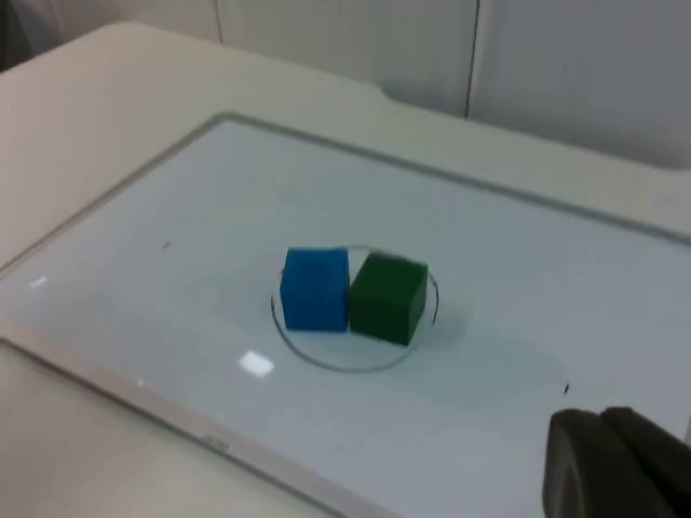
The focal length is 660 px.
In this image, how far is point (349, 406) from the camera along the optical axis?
0.475 meters

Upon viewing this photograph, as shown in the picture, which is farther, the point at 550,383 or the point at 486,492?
the point at 550,383

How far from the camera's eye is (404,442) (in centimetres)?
45.1

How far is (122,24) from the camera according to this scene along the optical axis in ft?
3.415

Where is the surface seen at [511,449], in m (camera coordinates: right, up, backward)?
(0.112, -0.116, -0.445)

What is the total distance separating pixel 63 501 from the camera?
0.432 m

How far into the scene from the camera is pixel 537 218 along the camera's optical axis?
63.1cm

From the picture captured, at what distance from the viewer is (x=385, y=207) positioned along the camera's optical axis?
652 millimetres

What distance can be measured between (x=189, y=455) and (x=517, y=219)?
370mm

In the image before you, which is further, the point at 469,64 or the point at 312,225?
the point at 469,64

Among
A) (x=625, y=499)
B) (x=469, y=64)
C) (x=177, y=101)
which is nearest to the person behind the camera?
(x=625, y=499)

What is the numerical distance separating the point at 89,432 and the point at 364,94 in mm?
545

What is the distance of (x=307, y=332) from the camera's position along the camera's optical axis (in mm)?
528

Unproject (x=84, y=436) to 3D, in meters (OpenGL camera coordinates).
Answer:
(-0.183, -0.112, -0.469)

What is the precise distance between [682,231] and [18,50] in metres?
1.217

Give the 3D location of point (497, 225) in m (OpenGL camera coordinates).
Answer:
(0.145, 0.050, -0.626)

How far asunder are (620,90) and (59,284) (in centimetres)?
59.6

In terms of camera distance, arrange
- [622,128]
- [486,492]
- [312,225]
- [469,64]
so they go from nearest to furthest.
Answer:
[486,492]
[312,225]
[622,128]
[469,64]

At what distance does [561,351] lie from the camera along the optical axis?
0.507 meters

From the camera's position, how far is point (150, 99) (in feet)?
2.785

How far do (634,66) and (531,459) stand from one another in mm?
455

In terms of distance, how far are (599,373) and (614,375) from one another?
1.1 centimetres
